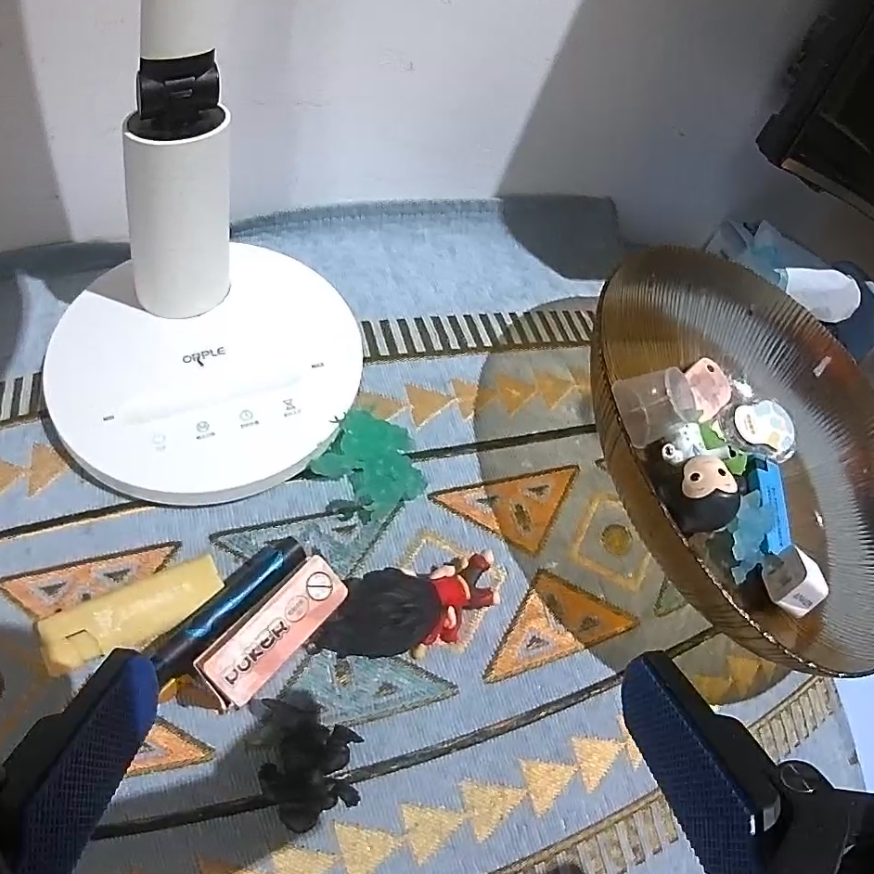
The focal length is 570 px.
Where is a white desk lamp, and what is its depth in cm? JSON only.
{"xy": [199, 392], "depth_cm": 24.5}
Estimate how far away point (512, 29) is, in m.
0.231
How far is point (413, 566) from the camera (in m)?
0.246
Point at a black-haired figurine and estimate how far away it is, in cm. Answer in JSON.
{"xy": [705, 494], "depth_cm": 25.7}
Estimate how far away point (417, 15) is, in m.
0.215
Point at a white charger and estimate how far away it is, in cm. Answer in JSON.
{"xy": [798, 590], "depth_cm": 24.2}
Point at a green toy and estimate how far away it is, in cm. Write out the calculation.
Position in the image: (376, 456)
Edges: (337, 433), (417, 498)
Apparent span = √((417 − 337)² + (498 − 433)²) = 103 px
Real span ≈ 4.5 cm
Depth = focal length × real span ÷ apparent span = 570 × 4.5 ÷ 103 = 24.9 cm
